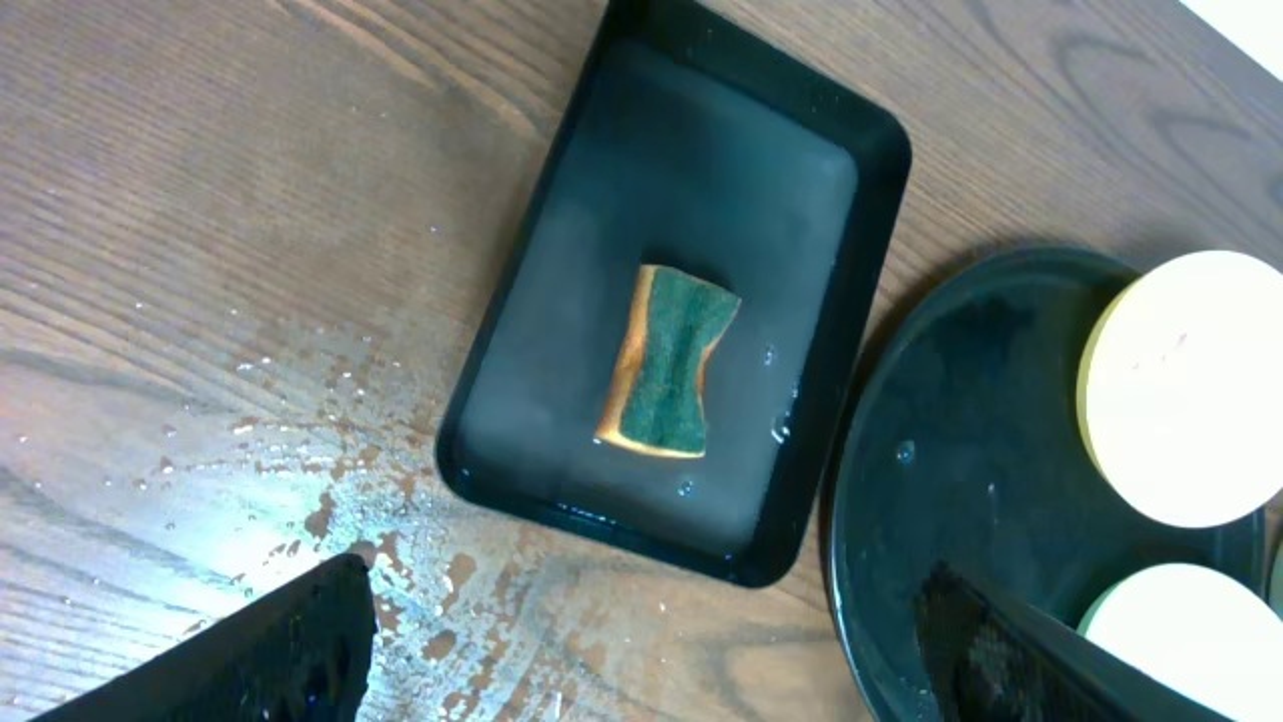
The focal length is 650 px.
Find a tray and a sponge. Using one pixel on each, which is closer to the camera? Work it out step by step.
Tray: pixel (728, 163), depth ≈ 37.2 cm
Sponge: pixel (684, 309), depth ≈ 32.7 cm
Depths: 32.7 < 37.2
Closer: sponge
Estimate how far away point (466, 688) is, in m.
0.316
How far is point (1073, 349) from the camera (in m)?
0.444
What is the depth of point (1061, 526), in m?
0.432
